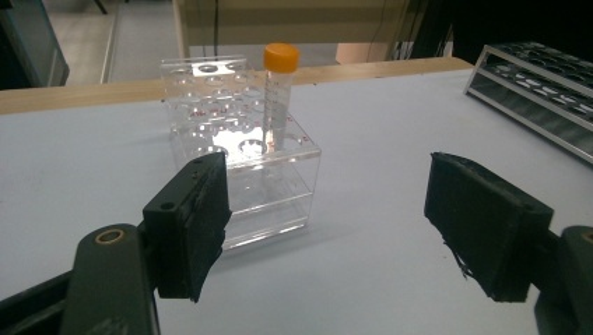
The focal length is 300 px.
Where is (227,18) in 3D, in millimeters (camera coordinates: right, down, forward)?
(-314, -679, 1378)

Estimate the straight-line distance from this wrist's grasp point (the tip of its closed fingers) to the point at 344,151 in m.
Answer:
0.207

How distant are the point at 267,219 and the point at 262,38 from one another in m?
1.452

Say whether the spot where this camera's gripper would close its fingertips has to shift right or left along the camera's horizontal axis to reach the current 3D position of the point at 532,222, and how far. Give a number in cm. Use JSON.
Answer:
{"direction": "right", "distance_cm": 4.2}

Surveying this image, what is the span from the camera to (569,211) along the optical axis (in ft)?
0.915

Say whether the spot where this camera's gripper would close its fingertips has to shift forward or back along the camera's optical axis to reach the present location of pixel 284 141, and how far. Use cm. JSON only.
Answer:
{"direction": "forward", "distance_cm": 8.2}

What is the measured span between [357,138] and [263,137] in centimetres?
16.3

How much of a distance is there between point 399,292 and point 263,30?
58.83 inches

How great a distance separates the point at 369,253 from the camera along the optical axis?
0.726 ft

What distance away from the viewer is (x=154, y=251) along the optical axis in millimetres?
68

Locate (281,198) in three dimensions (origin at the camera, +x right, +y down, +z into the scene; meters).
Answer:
(-0.010, 0.021, 0.207)

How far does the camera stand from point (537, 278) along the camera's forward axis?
0.067 metres

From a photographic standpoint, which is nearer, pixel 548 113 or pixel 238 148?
pixel 238 148

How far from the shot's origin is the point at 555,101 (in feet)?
1.185

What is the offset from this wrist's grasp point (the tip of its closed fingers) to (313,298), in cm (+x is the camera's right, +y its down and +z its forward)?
(0.1, 8.0, 7.9)

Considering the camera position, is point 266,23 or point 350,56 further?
point 350,56

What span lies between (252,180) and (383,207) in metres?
0.122

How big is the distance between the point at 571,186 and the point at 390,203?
20.5 cm

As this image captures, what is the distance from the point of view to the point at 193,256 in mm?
72

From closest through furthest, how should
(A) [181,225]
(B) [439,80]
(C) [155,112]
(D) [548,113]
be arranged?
(A) [181,225] → (C) [155,112] → (D) [548,113] → (B) [439,80]

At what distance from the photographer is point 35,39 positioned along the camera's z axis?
1257 millimetres

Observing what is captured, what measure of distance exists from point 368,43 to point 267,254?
188.0 cm

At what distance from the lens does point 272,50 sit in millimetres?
174

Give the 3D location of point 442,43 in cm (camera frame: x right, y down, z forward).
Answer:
(68.9, -58.3, 141.9)

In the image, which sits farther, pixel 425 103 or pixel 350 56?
pixel 350 56

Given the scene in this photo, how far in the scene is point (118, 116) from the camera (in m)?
0.319

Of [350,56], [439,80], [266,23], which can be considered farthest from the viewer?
[350,56]
